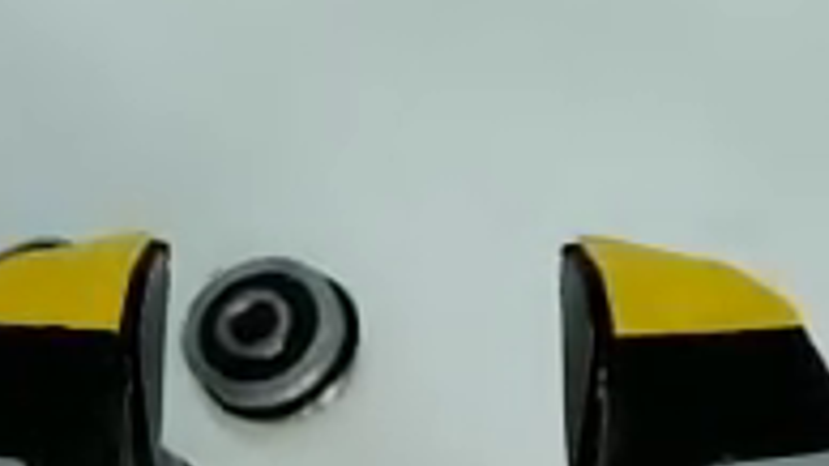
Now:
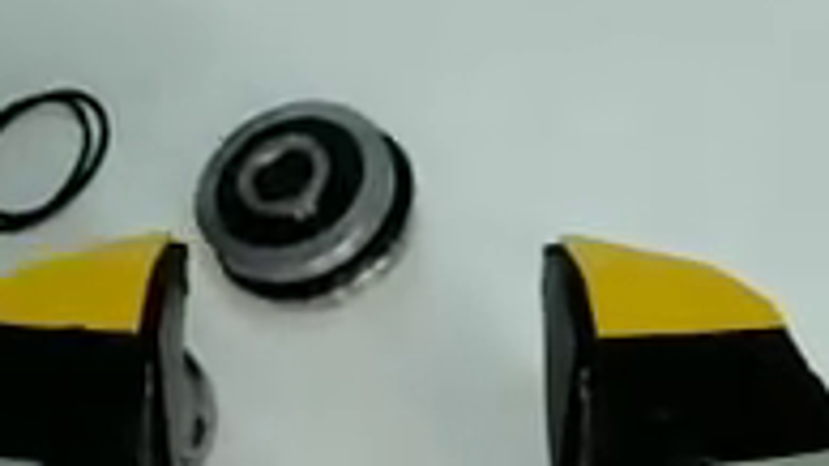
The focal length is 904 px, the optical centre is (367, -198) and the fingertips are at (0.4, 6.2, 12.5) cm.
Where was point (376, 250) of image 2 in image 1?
[335, 377]
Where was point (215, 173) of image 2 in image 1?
[195, 317]
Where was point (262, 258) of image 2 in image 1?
[240, 389]
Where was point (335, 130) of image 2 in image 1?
[293, 284]
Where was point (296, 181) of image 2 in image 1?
[265, 327]
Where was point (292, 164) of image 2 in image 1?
[260, 314]
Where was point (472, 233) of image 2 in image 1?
[430, 346]
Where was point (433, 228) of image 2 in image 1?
[388, 350]
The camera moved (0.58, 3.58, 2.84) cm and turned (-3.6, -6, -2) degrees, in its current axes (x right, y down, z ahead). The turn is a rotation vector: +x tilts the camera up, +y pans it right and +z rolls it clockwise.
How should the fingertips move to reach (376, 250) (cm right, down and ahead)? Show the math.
In image 1: (335, 377)
Lens distortion: too large to triangulate
Depth by eye ≈ 15.7 cm
Right of the camera ≈ 0.2 cm
Down from the camera ≈ 8.5 cm
Offset = (right, down, depth) - fingertips = (0.2, 8.5, 15.7) - (0.4, 6.2, 12.5) = (-0.2, 2.3, 3.2) cm
Would the fingertips close on that exact spot? no
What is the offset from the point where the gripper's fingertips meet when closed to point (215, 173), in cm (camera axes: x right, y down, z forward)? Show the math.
In image 1: (195, 317)
Lens distortion: too large to triangulate
Depth by eye ≈ 17.4 cm
Right of the camera ≈ -3.1 cm
Down from the camera ≈ 7.7 cm
Offset = (right, down, depth) - fingertips = (-3.1, 7.7, 17.4) - (0.4, 6.2, 12.5) = (-3.5, 1.5, 4.9) cm
Would the fingertips close on that exact spot? no
